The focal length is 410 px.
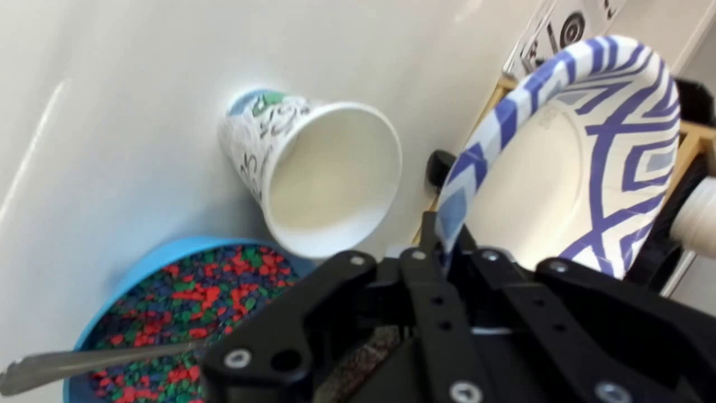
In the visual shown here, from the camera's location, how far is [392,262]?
130 mm

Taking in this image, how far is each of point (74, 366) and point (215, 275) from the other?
0.10 m

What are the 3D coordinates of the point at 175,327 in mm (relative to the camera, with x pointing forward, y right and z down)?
(299, -135, 90)

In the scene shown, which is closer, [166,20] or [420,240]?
[420,240]

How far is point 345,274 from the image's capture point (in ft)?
0.38

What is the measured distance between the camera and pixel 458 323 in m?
0.09

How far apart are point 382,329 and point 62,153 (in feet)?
0.76

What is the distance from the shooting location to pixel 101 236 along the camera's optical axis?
0.28 meters

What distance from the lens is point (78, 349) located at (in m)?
0.23

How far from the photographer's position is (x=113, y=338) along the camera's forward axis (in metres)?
0.27

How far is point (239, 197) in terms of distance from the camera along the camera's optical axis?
32.9cm

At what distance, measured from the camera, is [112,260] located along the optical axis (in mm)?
291

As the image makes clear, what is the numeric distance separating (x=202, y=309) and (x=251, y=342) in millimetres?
241

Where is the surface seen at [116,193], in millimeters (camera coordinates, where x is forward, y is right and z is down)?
(273, -163, -6)

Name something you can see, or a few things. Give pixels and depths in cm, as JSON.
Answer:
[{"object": "spoon", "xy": [106, 362], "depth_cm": 24.3}]

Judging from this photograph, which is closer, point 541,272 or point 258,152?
point 541,272

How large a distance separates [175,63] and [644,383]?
280 millimetres

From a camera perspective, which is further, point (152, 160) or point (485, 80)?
point (485, 80)
